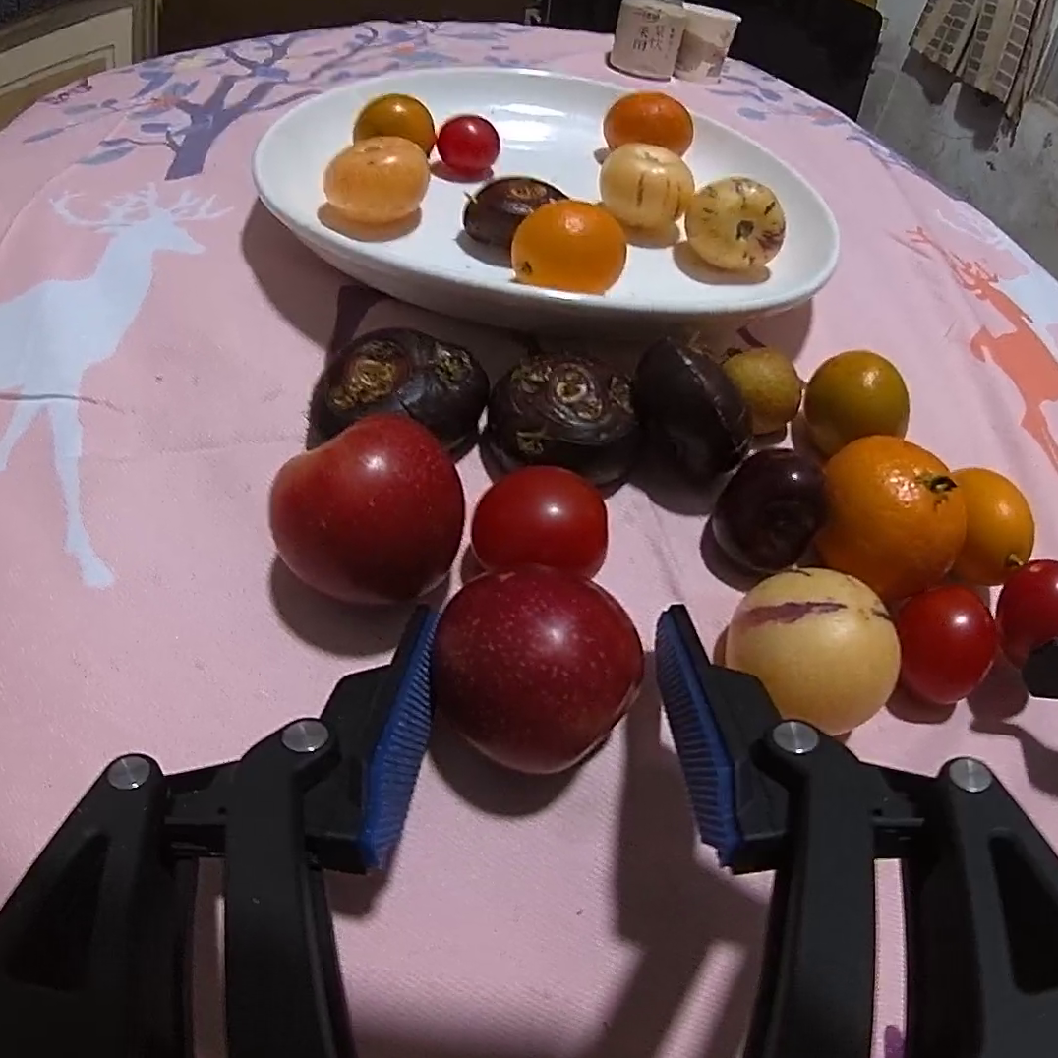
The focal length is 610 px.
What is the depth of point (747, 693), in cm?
8.9
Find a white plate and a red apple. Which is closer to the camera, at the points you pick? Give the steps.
White plate: at (548, 116), depth ~ 31.8 cm
Red apple: at (368, 511), depth ~ 10.7 cm
Compare the depths: 10.7 < 31.8
Closer: red apple
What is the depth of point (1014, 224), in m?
1.14
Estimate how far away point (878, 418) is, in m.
0.16
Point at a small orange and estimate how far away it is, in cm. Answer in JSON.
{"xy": [898, 515], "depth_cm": 13.1}
